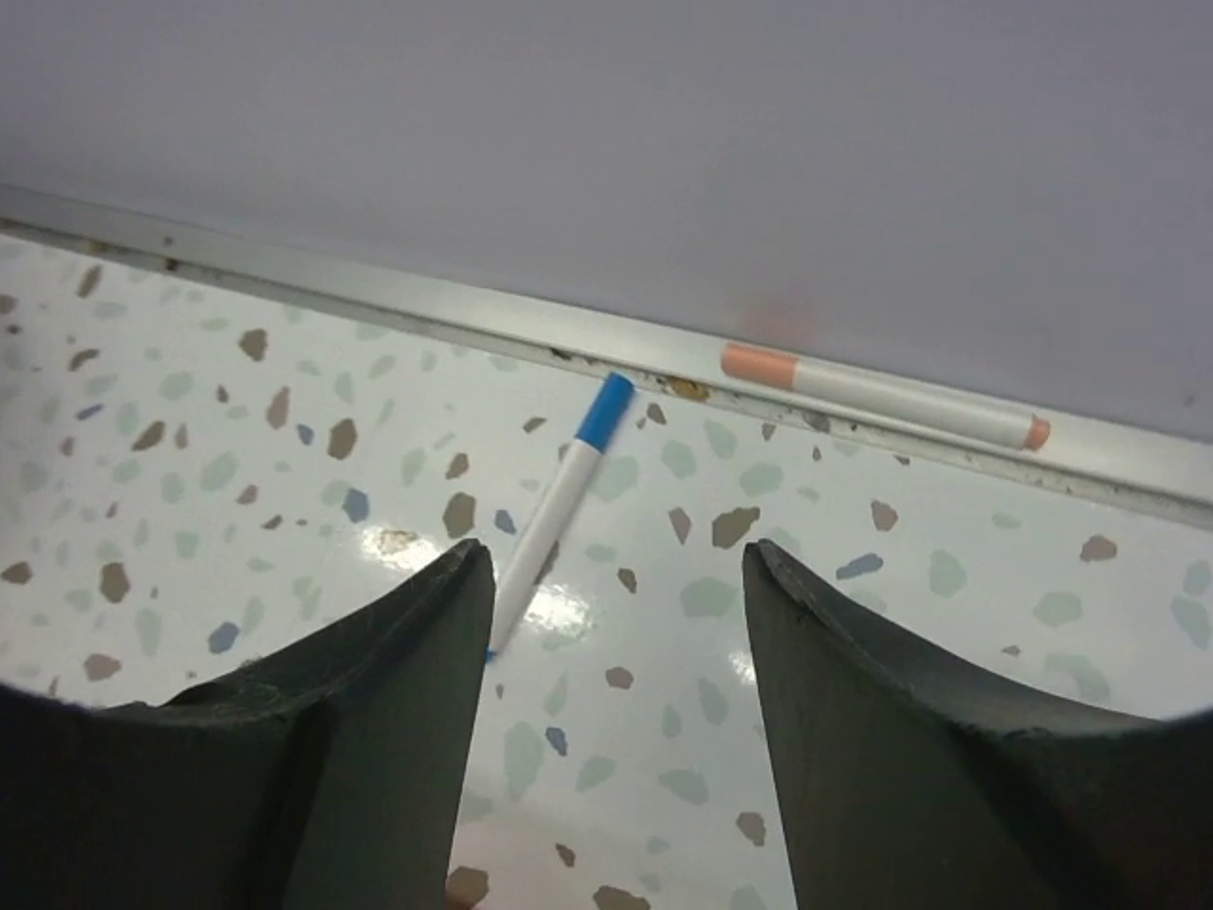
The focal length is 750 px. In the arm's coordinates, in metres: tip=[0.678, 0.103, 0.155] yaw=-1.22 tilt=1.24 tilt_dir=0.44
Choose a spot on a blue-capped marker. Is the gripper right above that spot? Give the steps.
Blue-capped marker: at (561, 497)
Spot straight below the gripper: (710, 637)
Gap right in the image ≈ -0.056 m
Gap up in the image ≈ 0.054 m
Image right, in the arm's axes = (cos(yaw), sin(yaw)) = (cos(-1.22), sin(-1.22)) = (0.344, -0.939)
Image up, in the arm's axes = (-sin(yaw), cos(yaw)) = (0.939, 0.344)
Move = gap right · image right + gap up · image up = -0.056 · (0.344, -0.939) + 0.054 · (0.939, 0.344) = (0.031, 0.071) m
New position = tip + move = (0.678, 0.103) + (0.031, 0.071) = (0.709, 0.174) m
Length of the move = √(0.031² + 0.071²) = 0.077 m
Lined up (within 0.02 m)? 0.077 ≥ 0.02, so no
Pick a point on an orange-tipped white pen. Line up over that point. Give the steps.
Orange-tipped white pen: at (941, 408)
Spot straight below the gripper: (710, 637)
Gap right in the image ≈ 0.087 m
Gap up in the image ≈ 0.078 m
Image right, in the arm's axes = (cos(yaw), sin(yaw)) = (cos(-1.22), sin(-1.22)) = (0.344, -0.939)
Image up, in the arm's axes = (-sin(yaw), cos(yaw)) = (0.939, 0.344)
Move = gap right · image right + gap up · image up = 0.087 · (0.344, -0.939) + 0.078 · (0.939, 0.344) = (0.103, -0.055) m
New position = tip + move = (0.678, 0.103) + (0.103, -0.055) = (0.781, 0.048) m
Length of the move = √(0.103² + (-0.055)²) = 0.117 m
Lined up already (within 0.02 m)? 0.117 ≥ 0.02, so no
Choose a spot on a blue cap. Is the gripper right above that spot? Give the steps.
Blue cap: at (613, 399)
Spot straight below the gripper: (710, 637)
Gap right in the image ≈ -0.034 m
Gap up in the image ≈ 0.092 m
Image right, in the arm's axes = (cos(yaw), sin(yaw)) = (cos(-1.22), sin(-1.22)) = (0.344, -0.939)
Image up, in the arm's axes = (-sin(yaw), cos(yaw)) = (0.939, 0.344)
Move = gap right · image right + gap up · image up = -0.034 · (0.344, -0.939) + 0.092 · (0.939, 0.344) = (0.075, 0.064) m
New position = tip + move = (0.678, 0.103) + (0.075, 0.064) = (0.753, 0.167) m
Length of the move = √(0.075² + 0.064²) = 0.099 m
Lined up (within 0.02 m)? 0.099 ≥ 0.02, so no
